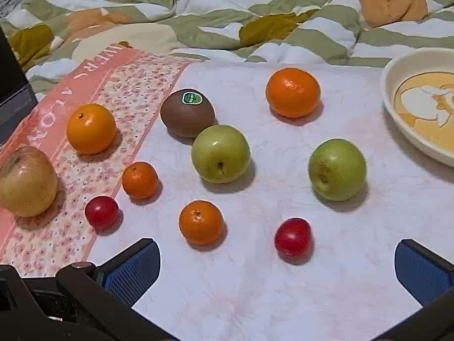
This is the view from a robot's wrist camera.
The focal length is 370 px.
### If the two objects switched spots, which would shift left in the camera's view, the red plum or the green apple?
the red plum

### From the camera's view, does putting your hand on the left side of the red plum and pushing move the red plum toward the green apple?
no

